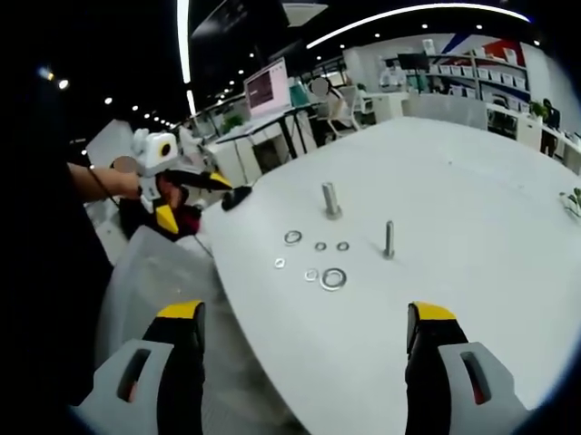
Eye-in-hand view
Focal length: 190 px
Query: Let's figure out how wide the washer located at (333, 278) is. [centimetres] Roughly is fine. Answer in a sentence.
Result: The washer located at (333, 278) is approximately 3 cm in width.
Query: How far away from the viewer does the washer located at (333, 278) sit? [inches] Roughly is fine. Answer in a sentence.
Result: The washer located at (333, 278) has a depth from the camera of 10 in.
